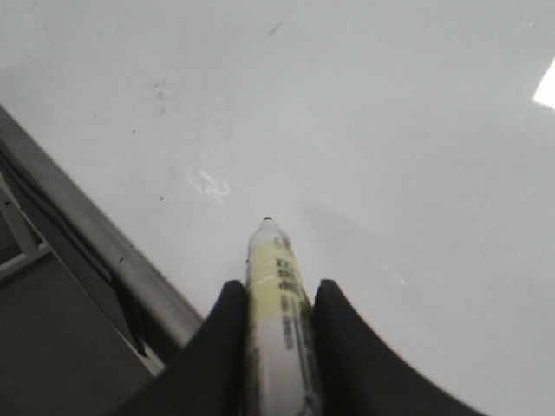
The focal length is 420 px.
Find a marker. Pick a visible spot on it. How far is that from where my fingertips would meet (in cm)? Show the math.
Where the fingertips would meet: pixel (283, 314), depth ~ 11.7 cm
Marker: pixel (282, 372), depth ~ 7.9 cm
Forward = object depth - fingertip depth = 7.9 - 11.7 = -3.8 cm
Right of the fingertips ~ -0.1 cm
Down from the fingertips ~ 0.0 cm
Total distance = sqrt(forward**2 + right**2 + down**2) = sqrt((-3.8)**2 + (-0.1)**2 + 0.0**2) = 3.8 cm
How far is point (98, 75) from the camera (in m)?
0.300
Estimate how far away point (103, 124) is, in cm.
29.0
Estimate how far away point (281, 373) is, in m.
0.078
